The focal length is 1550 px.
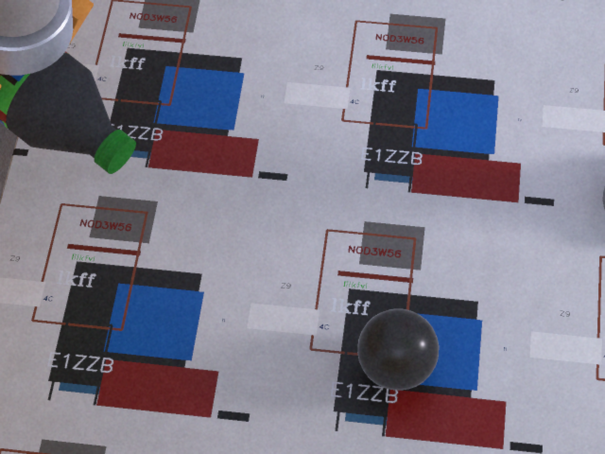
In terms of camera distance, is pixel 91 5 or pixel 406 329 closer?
pixel 91 5

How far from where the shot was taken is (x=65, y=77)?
1.089 metres

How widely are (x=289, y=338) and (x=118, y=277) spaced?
0.530 ft

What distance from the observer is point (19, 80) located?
108.7 centimetres

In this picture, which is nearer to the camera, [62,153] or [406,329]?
[406,329]

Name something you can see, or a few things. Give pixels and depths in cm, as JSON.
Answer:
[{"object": "bottle", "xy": [63, 113], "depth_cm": 108.7}]

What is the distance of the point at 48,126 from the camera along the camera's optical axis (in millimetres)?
1090

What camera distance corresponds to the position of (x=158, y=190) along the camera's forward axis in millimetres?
1396

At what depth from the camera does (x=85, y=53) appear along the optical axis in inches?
58.36

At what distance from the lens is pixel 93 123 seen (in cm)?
109.4

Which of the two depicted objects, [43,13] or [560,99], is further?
[560,99]

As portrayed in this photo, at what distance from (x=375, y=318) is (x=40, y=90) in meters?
0.345

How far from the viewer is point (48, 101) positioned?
108.3 centimetres

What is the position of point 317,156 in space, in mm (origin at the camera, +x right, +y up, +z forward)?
(13, 64, 1413)

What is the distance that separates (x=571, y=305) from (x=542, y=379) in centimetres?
7.7

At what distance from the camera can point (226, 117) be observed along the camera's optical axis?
56.64 inches

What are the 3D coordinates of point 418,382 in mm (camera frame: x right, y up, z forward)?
(94, -126, 1254)

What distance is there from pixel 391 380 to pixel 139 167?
1.074ft
